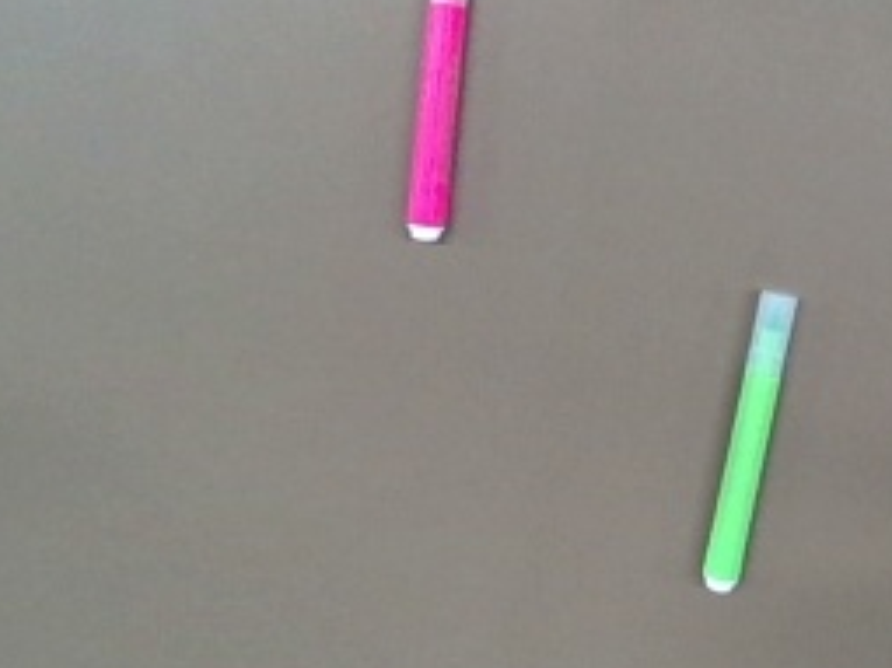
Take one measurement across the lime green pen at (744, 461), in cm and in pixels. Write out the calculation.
Physical size ≈ 13.5 cm
Endpoints: (718, 592), (779, 291)
Size in the image = √((779 - 718)² + (592 - 291)²) = 307 px
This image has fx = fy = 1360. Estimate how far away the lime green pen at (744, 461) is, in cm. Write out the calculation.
Distance from the camera = focal length × physical size / size in the image = 1360 × 13.5 / 307 = 59.8 cm
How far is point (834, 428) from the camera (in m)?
0.58
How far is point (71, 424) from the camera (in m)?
0.59
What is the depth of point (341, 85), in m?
0.57
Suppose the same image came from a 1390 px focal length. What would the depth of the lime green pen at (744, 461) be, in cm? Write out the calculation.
Distance from the camera = focal length × physical size / size in the image = 1390 × 13.5 / 307 = 61.1 cm
